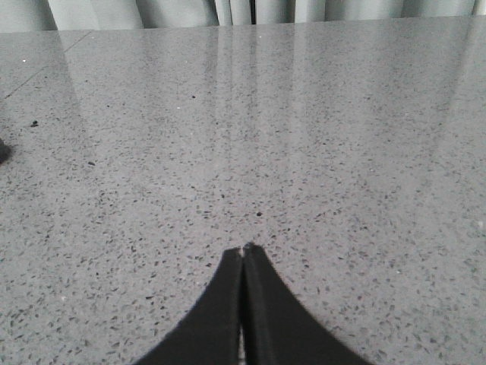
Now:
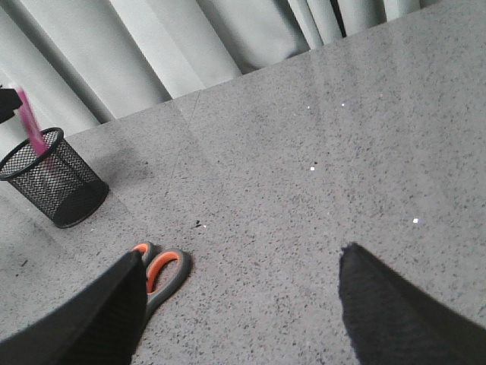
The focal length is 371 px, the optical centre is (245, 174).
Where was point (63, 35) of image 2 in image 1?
out of view
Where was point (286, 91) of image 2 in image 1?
[184, 46]
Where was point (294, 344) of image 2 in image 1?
[105, 232]
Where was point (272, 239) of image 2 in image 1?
[119, 145]
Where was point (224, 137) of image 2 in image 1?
[102, 65]
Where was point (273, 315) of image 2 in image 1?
[91, 206]
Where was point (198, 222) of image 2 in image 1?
[36, 123]
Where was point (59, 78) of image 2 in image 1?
out of view
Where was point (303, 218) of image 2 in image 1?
[162, 134]
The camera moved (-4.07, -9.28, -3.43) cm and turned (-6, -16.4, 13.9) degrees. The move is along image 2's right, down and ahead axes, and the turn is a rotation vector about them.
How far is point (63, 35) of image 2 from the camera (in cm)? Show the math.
Same point in image 1: out of view, so can't triangulate
Estimated depth ≈ 57.2 cm
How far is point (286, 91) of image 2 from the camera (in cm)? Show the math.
Same point in image 1: (184, 46)
Lens distortion: small
Without the rotation = (184, 46) rotated by (6, 16.4, -13.9) degrees = (255, 10)
Disparity in y = 10 - 91 = -81 px
Pixels from centre = 10 - 174 = -164 px
Depth = (focal length · move down - pixels from centre · move ahead) / disparity = (371 · (-9.28) - (-164) · (-3.43)) / (-81) = (-3442.88 - 562.52) / (-81) = -4005.4 / (-81) = 49.4 cm
